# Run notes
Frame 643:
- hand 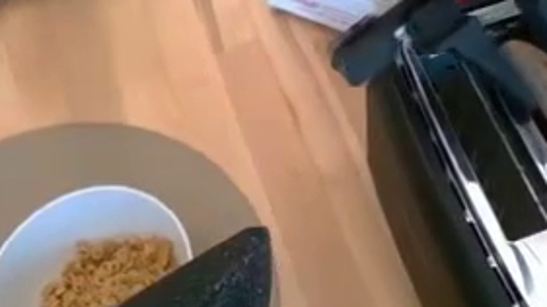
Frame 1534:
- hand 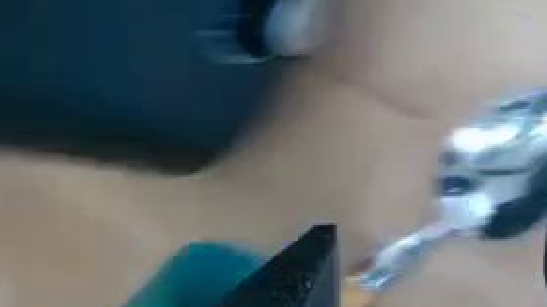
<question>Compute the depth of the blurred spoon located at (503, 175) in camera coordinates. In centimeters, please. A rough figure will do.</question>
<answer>21</answer>
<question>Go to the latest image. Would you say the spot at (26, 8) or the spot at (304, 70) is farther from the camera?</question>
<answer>spot at (304, 70)</answer>
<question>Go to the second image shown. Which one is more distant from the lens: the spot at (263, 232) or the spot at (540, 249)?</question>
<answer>spot at (263, 232)</answer>
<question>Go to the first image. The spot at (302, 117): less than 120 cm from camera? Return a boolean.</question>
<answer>True</answer>
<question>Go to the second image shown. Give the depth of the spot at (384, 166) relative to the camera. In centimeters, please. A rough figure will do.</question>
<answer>23</answer>
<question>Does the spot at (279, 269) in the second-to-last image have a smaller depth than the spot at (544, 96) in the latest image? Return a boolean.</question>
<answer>False</answer>
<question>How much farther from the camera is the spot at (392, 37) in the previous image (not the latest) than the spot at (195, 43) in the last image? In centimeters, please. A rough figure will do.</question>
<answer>14</answer>
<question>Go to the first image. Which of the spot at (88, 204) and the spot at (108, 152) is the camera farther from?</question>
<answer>spot at (108, 152)</answer>
